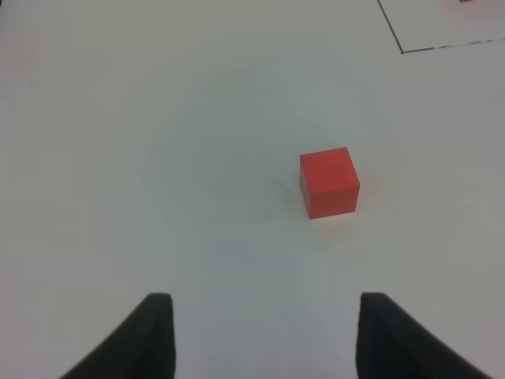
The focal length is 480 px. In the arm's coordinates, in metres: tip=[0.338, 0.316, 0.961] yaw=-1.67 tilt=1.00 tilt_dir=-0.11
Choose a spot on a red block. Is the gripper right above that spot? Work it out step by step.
Red block: at (329, 181)
Where the gripper would land: below the picture
Gap right in the picture ≈ 0.056 m
Gap up in the picture ≈ 0.165 m
Picture right, in the arm's axes = (cos(yaw), sin(yaw)) = (cos(-1.67), sin(-1.67)) = (-0.099, -0.995)
Picture up, in the arm's axes = (-sin(yaw), cos(yaw)) = (0.995, -0.099)
Move = gap right × picture right + gap up × picture up = 0.056 × (-0.099, -0.995) + 0.165 × (0.995, -0.099) = (0.159, -0.072) m
New position = tip + move = (0.338, 0.316) + (0.159, -0.072) = (0.497, 0.244) m
Length of the move = √(0.159² + (-0.072)²) = 0.175 m
Lined up (within 0.02 m)? 0.175 ≥ 0.02, so no
